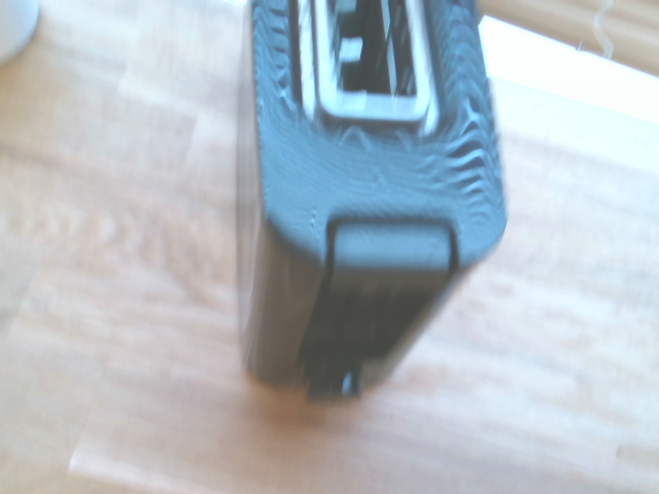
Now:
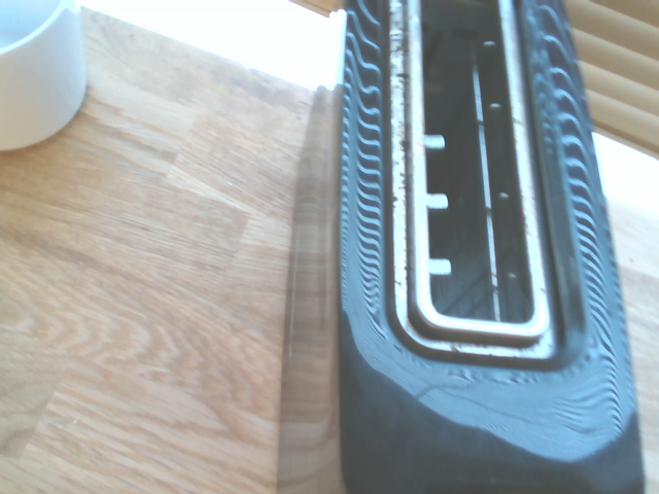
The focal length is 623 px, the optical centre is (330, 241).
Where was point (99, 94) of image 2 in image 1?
[51, 17]
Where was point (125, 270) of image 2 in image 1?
[87, 172]
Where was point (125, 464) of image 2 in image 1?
[103, 333]
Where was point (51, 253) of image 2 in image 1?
[19, 162]
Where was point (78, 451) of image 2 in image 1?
[60, 325]
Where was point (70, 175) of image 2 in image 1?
[29, 93]
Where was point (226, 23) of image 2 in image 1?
out of view
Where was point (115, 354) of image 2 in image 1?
[86, 243]
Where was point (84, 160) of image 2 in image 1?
[41, 79]
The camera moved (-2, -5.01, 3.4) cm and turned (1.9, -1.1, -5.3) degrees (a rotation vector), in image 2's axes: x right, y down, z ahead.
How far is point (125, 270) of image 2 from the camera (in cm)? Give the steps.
Match in image 1: (87, 172)
Lens distortion: small
With the camera's turn undone = (87, 172) rotated by (-1.9, 1.1, 5.3) degrees = (108, 172)
Shift in y = 172 - 270 = -98 px
Pixels from centre = 172 - 241 = -69 px
Depth = (focal length · move down - pixels from centre · move ahead) / shift = (623 · (-5.01) - (-69) · 3.4) / (-98) = (-3121.23 - (-234.6)) / (-98) = -2886.63 / (-98) = 29.5 cm
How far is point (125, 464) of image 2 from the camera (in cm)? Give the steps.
Match in image 1: (103, 333)
Lens distortion: small
With the camera's turn undone = (103, 333) rotated by (-1.9, 1.1, 5.3) degrees = (107, 333)
Shift in y = 333 - 464 = -131 px
Pixels from centre = 333 - 241 = 92 px
Depth = (focal length · move down - pixels from centre · move ahead) / shift = (623 · (-5.01) - 92 · 3.4) / (-131) = (-3121.23 - 312.8) / (-131) = -3434.03 / (-131) = 26.2 cm
